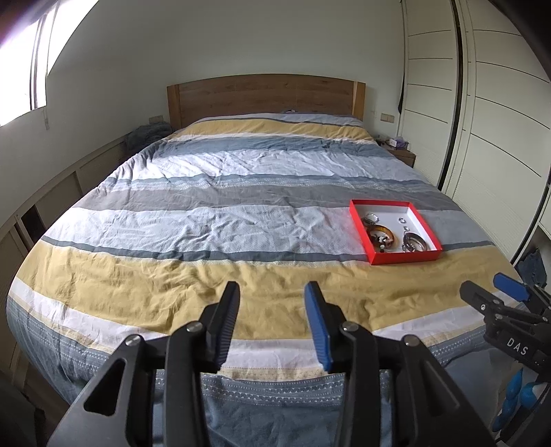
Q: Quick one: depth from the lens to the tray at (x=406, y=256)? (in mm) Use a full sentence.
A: The tray at (x=406, y=256) lies at roughly 401 mm from the camera.
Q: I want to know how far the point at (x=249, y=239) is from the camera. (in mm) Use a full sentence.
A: In camera coordinates, the point at (x=249, y=239) has a depth of 472 mm.
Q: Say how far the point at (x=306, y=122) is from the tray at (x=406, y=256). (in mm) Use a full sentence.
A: The point at (x=306, y=122) and the tray at (x=406, y=256) are 1387 mm apart.
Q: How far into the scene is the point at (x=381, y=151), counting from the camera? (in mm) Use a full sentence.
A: The distance between the camera and the point at (x=381, y=151) comes out to 1169 mm.
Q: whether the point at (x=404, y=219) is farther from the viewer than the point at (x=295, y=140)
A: No.
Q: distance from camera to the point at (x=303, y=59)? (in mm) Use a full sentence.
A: The distance from the camera to the point at (x=303, y=59) is 1431 mm.
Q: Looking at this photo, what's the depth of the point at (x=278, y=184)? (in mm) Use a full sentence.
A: The distance between the lens and the point at (x=278, y=184) is 703 mm.
